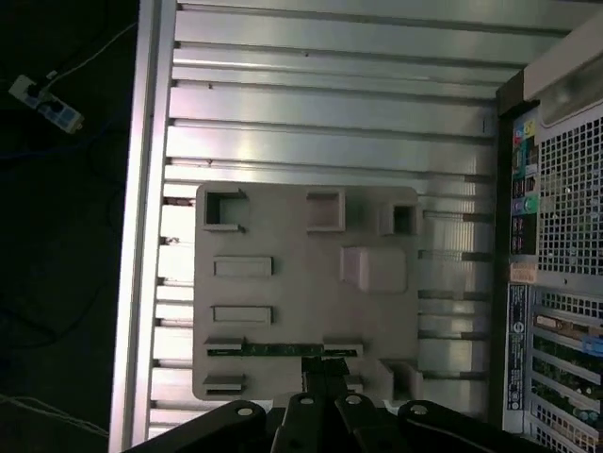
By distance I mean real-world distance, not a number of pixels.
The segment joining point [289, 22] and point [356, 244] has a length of 9.3 in.
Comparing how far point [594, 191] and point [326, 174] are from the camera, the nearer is point [594, 191].
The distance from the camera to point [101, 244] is 46.6 in.
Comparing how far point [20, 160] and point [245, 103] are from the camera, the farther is point [20, 160].
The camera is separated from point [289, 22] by 14.9 in.
